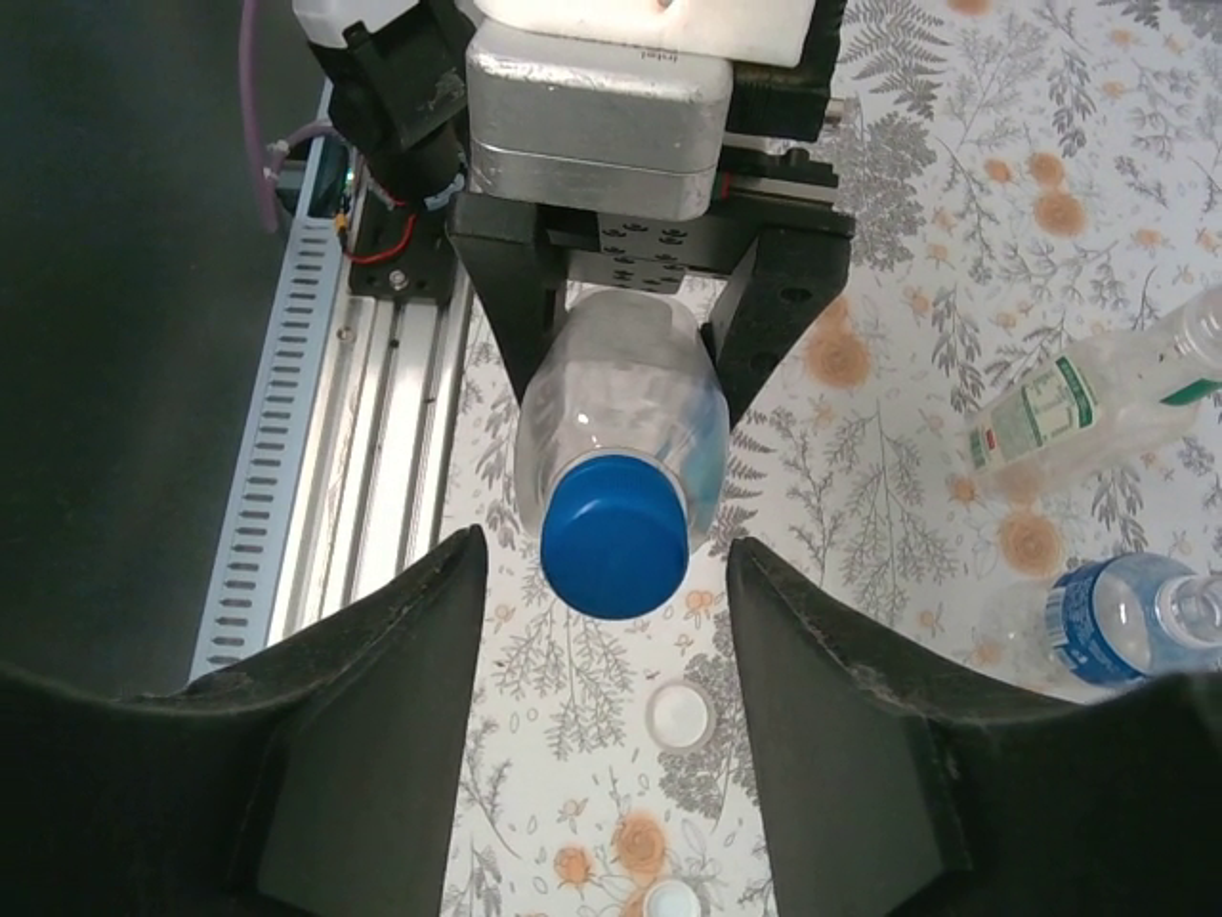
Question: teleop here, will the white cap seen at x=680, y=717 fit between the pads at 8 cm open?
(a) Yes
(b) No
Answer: a

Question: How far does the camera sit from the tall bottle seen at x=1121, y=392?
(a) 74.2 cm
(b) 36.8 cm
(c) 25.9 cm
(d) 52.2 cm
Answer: b

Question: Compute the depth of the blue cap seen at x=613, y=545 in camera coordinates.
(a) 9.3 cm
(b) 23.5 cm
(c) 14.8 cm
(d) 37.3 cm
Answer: c

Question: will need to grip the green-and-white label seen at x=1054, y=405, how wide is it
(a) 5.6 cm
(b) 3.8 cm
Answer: b

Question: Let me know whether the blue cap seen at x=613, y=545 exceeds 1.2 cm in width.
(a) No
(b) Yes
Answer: b

